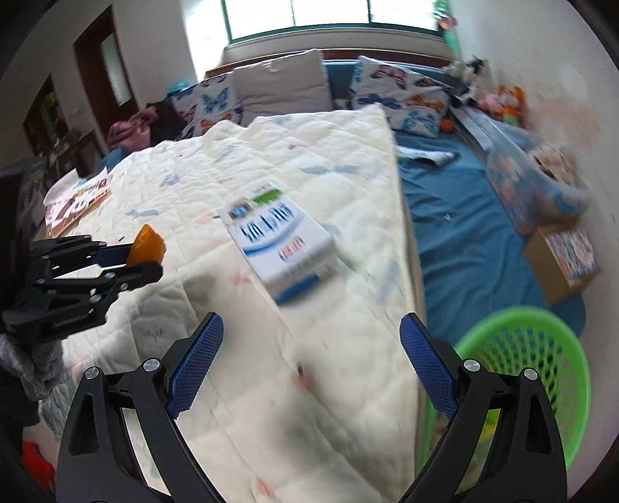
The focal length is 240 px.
<question>Quick check: width of the white milk carton? I need it in cm. Number only.</question>
<answer>6.1</answer>
<question>Tell me the distance between the white milk carton near (289, 248) and the white quilt near (269, 433). I need it in cm. Number only.</question>
<answer>13.9</answer>
<question>Compute the depth of the white quilt in camera coordinates. I need it in cm. Number only.</question>
<answer>12.9</answer>
